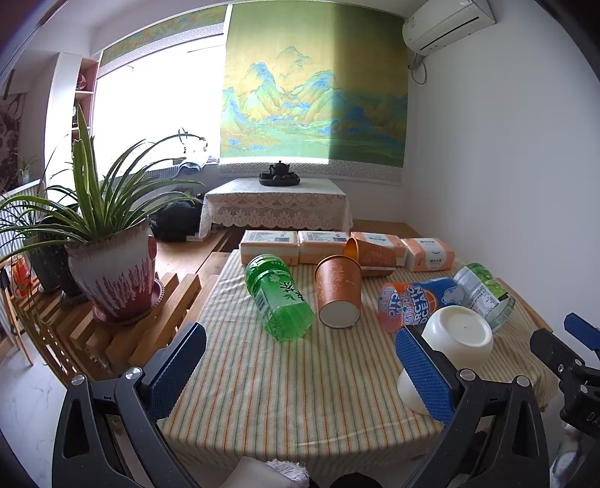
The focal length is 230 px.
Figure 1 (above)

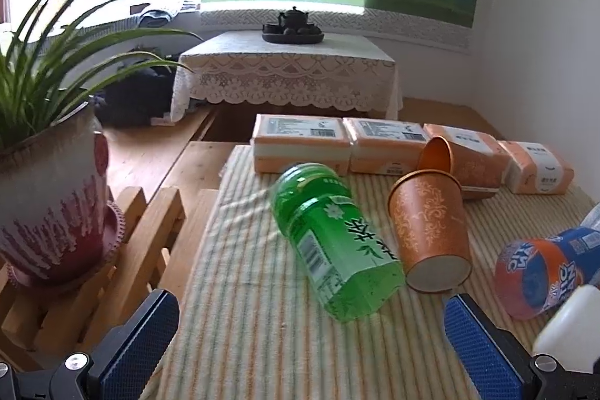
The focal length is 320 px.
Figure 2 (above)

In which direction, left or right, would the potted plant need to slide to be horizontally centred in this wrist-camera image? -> right
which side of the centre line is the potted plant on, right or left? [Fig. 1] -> left
